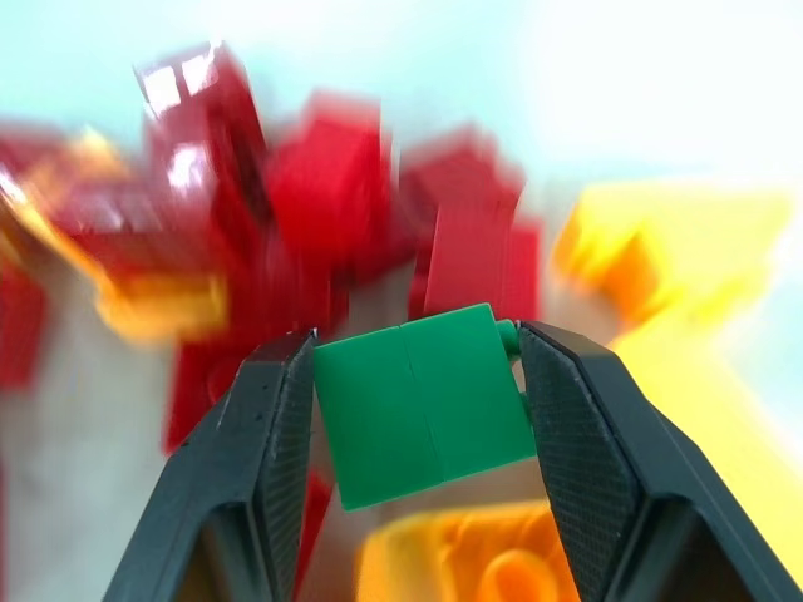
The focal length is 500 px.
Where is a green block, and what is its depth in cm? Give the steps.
Pixel: (420, 405)
Endpoints: (325, 430), (515, 382)
Apparent span = sqrt((515 - 325)**2 + (430 - 382)**2) = 196 px
Real span ~ 3.9 cm
Depth = focal length * real span / apparent span = 500 * 3.9 / 196 = 9.9 cm
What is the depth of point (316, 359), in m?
0.10
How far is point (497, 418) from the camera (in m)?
0.10
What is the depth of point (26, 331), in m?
0.14
